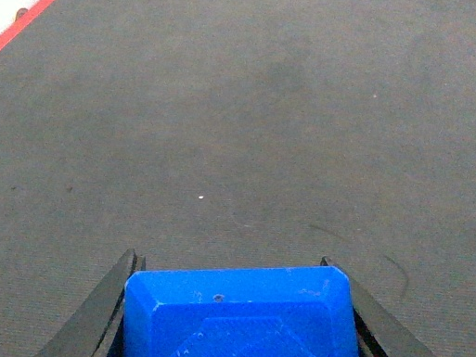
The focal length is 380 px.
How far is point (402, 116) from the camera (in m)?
0.459
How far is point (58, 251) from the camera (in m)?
0.358
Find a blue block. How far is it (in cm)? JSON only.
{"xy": [274, 325], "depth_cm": 6.7}
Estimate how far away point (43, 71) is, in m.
0.627
